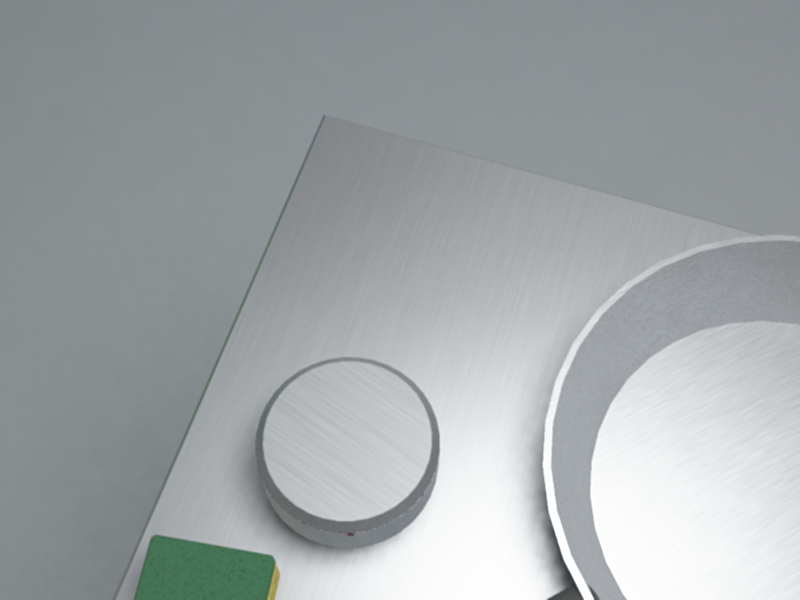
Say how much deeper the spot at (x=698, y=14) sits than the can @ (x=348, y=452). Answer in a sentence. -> The difference in camera distance, the spot at (x=698, y=14) minus the can @ (x=348, y=452), is 94.7 centimetres.
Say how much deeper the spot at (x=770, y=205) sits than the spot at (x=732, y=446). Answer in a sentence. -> The difference in camera distance, the spot at (x=770, y=205) minus the spot at (x=732, y=446), is 78.7 centimetres.
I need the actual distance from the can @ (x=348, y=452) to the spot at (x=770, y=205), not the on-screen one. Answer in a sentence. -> As the crow flies, the can @ (x=348, y=452) to the spot at (x=770, y=205) is 95.3 centimetres.
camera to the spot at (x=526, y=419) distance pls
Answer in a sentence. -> The distance from the camera to the spot at (x=526, y=419) is 58.0 centimetres.
